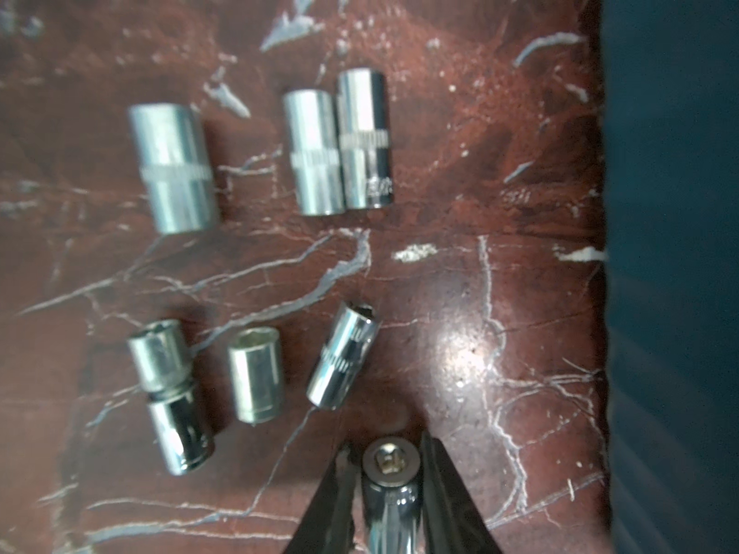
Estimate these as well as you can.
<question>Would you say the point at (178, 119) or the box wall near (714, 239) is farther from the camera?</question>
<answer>the point at (178, 119)</answer>
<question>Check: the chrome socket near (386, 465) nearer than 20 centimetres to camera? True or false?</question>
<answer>true</answer>
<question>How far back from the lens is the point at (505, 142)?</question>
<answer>7.7 centimetres</answer>
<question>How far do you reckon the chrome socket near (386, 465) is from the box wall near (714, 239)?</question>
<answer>8.7 centimetres</answer>
